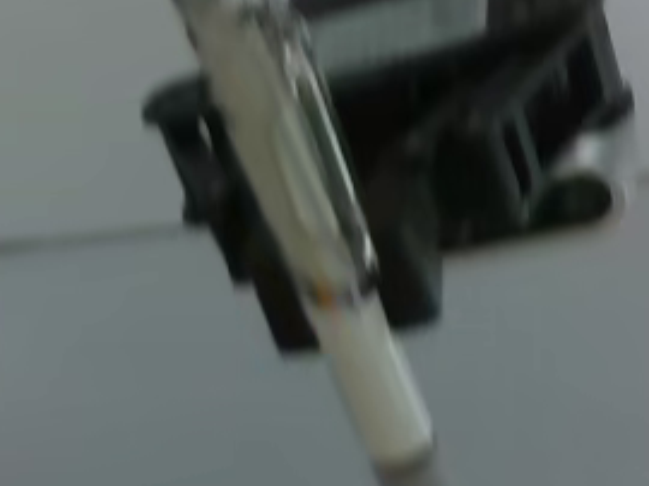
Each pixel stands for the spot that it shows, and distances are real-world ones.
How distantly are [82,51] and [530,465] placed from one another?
0.356 m

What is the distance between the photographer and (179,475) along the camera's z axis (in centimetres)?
73.6

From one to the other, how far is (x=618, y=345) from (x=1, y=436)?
349 millimetres

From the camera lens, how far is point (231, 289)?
0.878 meters

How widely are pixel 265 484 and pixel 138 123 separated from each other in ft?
0.882

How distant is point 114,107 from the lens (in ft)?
2.909

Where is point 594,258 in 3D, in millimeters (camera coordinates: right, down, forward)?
(169, 9, 922)

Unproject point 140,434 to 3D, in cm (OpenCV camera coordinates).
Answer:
(-9.6, 10.0, 76.1)

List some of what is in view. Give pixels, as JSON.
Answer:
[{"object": "pen", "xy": [316, 232]}]

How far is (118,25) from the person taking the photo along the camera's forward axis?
2.829 feet

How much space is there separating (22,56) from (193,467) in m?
0.277

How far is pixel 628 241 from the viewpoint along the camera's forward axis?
941mm

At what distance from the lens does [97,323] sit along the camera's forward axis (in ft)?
2.775

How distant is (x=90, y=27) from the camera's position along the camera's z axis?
2.816 ft

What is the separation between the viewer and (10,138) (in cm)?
87.8
